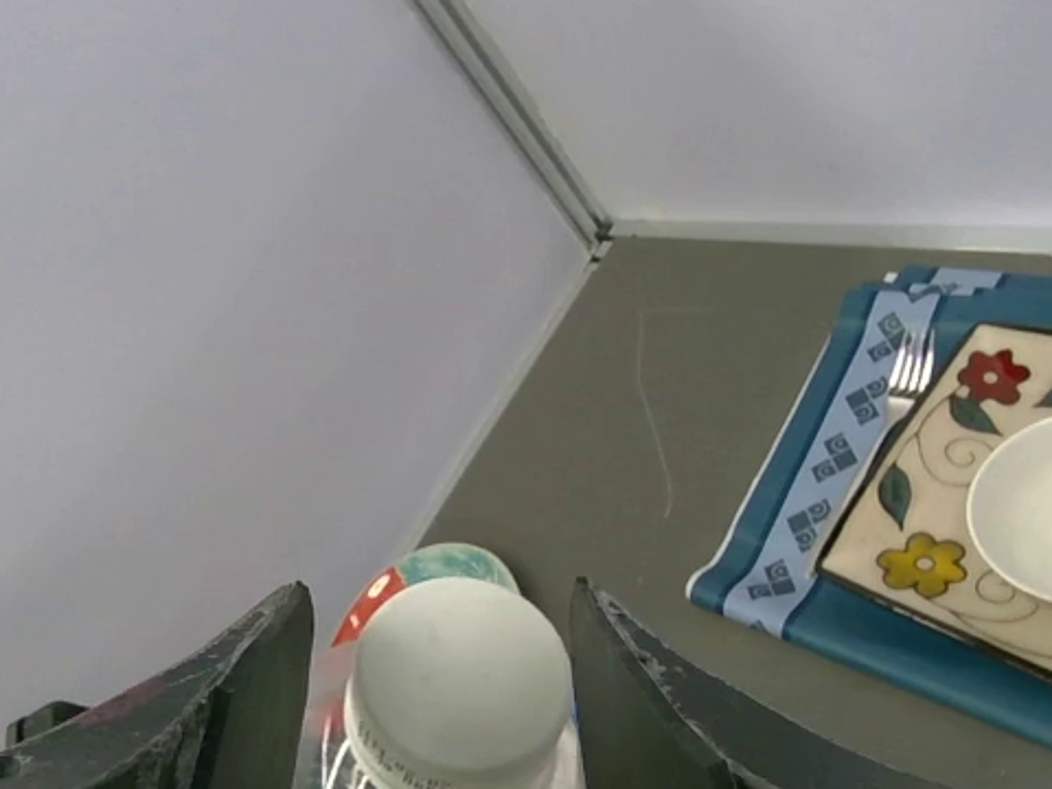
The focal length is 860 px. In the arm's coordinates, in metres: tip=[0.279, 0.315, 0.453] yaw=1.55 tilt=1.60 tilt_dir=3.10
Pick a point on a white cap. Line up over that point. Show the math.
White cap: at (459, 684)
Going straight down, the gripper lands at: (464, 620)
Gap right in the image ~ -0.003 m
Gap up in the image ~ -0.011 m
Image right, in the arm's axes = (cos(yaw), sin(yaw)) = (cos(1.55), sin(1.55)) = (0.021, 1.000)
Image up, in the arm's axes = (-sin(yaw), cos(yaw)) = (-1.000, 0.021)
Move = gap right * image right + gap up * image up = -0.003 * (0.021, 1.000) + (-0.011) * (-1.000, 0.021) = (0.011, -0.003) m
New position = tip + move = (0.279, 0.315) + (0.011, -0.003) = (0.290, 0.312) m
Distance to move = sqrt(0.011**2 + (-0.003)**2) = 0.011 m
Lined up before moving (within 0.02 m)? 0.011 < 0.02, so yes
